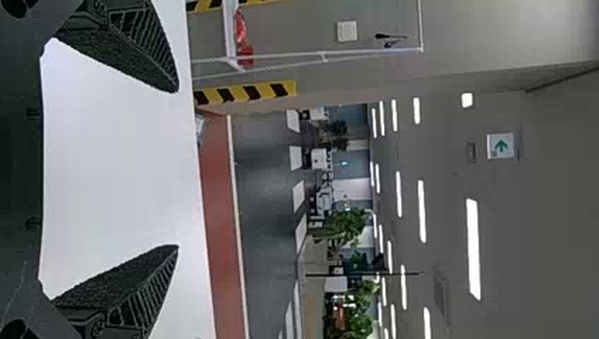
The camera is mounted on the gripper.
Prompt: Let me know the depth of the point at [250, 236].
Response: Approx. 361.1 centimeters

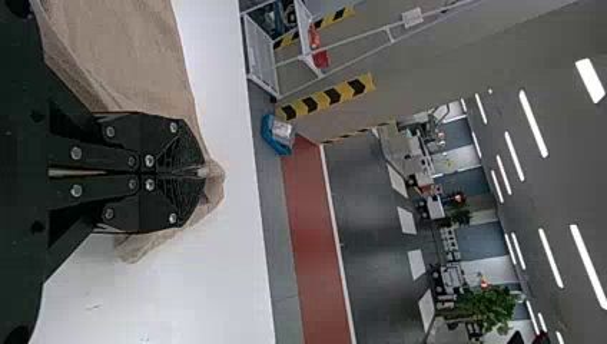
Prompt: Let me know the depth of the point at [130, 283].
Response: Approx. 31.2 centimeters

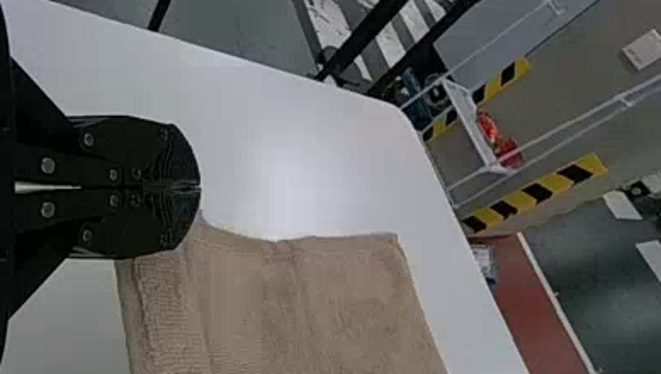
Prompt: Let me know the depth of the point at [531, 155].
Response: Approx. 186.1 centimeters

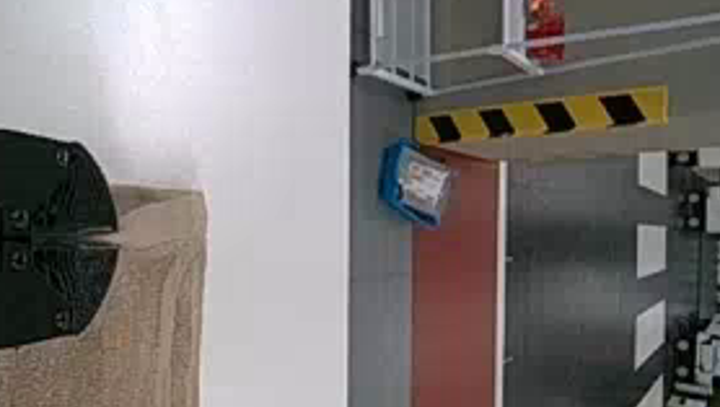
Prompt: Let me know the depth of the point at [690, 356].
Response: Approx. 826.5 centimeters

